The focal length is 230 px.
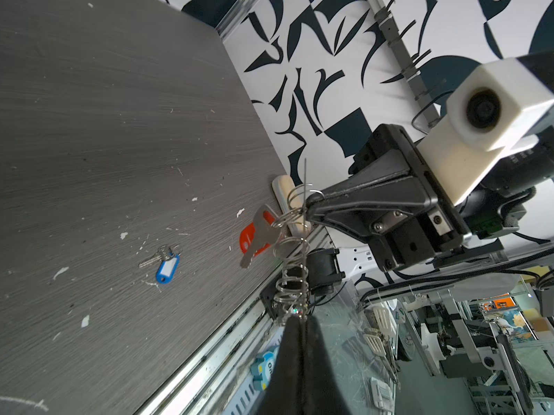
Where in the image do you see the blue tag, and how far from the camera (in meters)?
[167, 267], 0.383 meters

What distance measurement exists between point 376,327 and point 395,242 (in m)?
0.772

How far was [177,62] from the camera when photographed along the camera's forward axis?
580mm

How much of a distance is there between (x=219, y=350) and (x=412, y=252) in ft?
1.157

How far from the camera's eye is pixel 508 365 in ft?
1.513

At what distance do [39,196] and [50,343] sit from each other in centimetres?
15.6

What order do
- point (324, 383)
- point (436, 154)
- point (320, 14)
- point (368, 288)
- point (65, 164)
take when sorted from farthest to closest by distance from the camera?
point (368, 288), point (320, 14), point (65, 164), point (436, 154), point (324, 383)

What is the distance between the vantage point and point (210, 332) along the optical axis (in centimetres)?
39.8

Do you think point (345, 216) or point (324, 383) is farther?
point (345, 216)

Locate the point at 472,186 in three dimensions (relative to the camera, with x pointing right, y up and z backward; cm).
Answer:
(12.8, 1.3, -14.0)

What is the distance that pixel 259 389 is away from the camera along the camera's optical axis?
412mm

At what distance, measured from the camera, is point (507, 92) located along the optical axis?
3.60 inches

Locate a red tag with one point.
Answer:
(246, 238)

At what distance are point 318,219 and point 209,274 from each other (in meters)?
0.333

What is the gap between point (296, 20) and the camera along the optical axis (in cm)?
70.7

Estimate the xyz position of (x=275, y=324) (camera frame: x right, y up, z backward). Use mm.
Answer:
(0, -229, -501)

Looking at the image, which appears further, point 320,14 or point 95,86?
point 320,14

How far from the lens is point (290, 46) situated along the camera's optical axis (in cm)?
73.6

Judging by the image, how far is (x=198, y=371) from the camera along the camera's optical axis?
365 millimetres
